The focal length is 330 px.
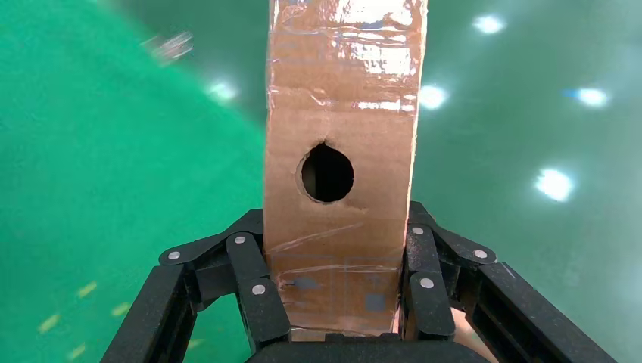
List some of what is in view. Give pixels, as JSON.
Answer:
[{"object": "box", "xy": [341, 99]}]

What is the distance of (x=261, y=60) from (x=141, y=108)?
0.233 m

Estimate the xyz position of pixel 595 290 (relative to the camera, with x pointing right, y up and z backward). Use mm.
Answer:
(514, -198, -618)

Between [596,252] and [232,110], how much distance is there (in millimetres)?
746

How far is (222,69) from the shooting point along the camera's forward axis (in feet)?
2.025

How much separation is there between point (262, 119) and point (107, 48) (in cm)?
31.2

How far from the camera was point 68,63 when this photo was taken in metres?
0.580

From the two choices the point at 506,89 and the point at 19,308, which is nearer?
the point at 19,308

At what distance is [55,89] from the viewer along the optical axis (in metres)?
0.565

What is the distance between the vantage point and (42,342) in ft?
1.570

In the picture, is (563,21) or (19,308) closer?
(19,308)

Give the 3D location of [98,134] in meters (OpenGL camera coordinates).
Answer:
(-0.382, 0.086, -0.557)

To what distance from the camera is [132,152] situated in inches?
21.99

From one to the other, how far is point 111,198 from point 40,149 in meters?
0.144

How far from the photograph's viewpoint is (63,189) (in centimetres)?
52.8

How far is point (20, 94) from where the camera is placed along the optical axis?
1.815 feet

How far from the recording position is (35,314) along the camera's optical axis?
1.592 feet
